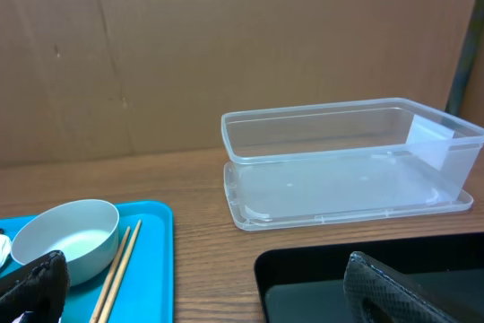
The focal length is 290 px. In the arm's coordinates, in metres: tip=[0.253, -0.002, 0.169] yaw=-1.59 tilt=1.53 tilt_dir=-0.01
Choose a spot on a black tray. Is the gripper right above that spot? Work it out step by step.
Black tray: at (447, 261)
Where the gripper would land: below the image
Error right in the image ≈ 0.233 m
Error up in the image ≈ 0.152 m
Image right, in the arm's axes = (cos(yaw), sin(yaw)) = (cos(-1.59), sin(-1.59)) = (-0.019, -1.000)
Image up, in the arm's axes = (-sin(yaw), cos(yaw)) = (1.000, -0.019)
Move = error right × image right + error up × image up = 0.233 × (-0.019, -1.000) + 0.152 × (1.000, -0.019) = (0.148, -0.236) m
New position = tip + move = (0.253, -0.002) + (0.148, -0.236) = (0.401, -0.238) m
Distance to move = √(0.148² + (-0.236)²) = 0.279 m
Lined up (within 0.02 m)? 0.279 ≥ 0.02, so no
